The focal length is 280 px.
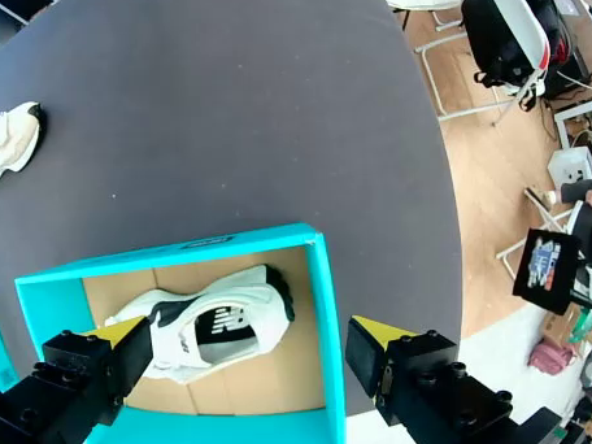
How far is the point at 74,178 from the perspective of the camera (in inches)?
13.08

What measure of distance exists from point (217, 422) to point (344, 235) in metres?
0.350

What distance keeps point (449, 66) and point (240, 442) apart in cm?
166.3

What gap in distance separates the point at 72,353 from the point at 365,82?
0.416 meters

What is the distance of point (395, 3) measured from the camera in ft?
2.554

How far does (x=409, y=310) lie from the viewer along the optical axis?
369 mm

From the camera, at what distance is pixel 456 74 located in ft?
3.693

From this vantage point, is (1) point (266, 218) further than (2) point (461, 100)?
No

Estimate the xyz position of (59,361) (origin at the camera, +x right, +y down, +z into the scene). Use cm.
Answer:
(-6.8, 4.3, 5.1)

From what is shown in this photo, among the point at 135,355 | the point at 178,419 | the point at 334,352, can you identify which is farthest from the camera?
the point at 178,419

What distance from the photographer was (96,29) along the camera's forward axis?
31.7 centimetres

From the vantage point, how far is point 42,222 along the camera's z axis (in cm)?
33.1

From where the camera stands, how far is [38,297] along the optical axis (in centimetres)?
23.1

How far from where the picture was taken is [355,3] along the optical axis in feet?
1.124

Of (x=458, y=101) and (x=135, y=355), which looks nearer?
(x=135, y=355)

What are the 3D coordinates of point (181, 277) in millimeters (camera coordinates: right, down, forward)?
(-153, 76, 343)

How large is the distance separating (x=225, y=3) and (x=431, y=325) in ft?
1.989

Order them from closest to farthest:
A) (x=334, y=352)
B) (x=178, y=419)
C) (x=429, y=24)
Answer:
(x=334, y=352) → (x=178, y=419) → (x=429, y=24)

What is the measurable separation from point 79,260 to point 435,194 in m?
0.557

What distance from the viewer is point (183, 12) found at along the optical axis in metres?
0.328

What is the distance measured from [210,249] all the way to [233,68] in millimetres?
274

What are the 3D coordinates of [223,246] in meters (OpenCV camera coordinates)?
(-0.060, 0.020, 0.225)

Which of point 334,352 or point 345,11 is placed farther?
point 345,11
